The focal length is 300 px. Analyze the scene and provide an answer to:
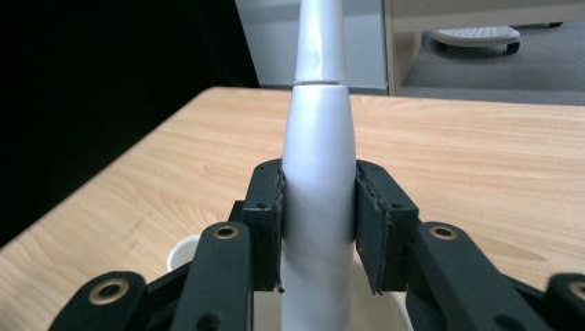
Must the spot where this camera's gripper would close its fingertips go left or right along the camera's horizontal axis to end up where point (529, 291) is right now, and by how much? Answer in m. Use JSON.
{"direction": "right", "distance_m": 0.041}

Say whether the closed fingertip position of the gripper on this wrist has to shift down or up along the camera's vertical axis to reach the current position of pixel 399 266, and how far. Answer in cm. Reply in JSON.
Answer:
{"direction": "down", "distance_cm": 1.7}

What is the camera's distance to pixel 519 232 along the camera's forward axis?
209 mm

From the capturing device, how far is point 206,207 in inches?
12.07

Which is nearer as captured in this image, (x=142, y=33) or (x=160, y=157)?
(x=160, y=157)

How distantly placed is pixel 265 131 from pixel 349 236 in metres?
0.305

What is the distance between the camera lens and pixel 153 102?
1089 millimetres

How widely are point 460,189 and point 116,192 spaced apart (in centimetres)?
37.6

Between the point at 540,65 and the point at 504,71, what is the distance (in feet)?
0.450

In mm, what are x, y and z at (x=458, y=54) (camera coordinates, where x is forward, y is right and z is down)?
(1552, 875, -584)

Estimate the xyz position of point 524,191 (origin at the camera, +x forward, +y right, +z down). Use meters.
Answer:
(0.233, 0.183, 0.019)

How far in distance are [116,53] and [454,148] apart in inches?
40.64

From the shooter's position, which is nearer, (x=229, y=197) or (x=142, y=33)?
(x=229, y=197)

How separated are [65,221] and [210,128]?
0.207 metres

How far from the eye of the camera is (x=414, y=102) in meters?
0.356

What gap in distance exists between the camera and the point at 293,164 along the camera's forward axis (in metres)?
0.092

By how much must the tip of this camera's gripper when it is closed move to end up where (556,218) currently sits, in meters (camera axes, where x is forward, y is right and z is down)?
(0.098, 0.179, 0.029)

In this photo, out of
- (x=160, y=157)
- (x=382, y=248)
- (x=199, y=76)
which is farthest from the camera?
(x=199, y=76)

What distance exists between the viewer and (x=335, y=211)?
91 mm

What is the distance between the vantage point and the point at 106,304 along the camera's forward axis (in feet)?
0.173

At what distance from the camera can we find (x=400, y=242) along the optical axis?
74mm

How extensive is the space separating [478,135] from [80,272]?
1.328ft

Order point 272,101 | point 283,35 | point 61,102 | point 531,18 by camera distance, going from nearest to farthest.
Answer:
point 272,101 → point 61,102 → point 531,18 → point 283,35

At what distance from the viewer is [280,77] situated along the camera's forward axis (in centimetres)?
153.8

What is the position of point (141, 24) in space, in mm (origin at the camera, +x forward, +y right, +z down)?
(1002, -505, -480)

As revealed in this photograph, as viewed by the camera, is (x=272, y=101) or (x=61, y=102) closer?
(x=272, y=101)

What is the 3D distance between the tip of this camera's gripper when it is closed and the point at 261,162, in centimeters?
23.4
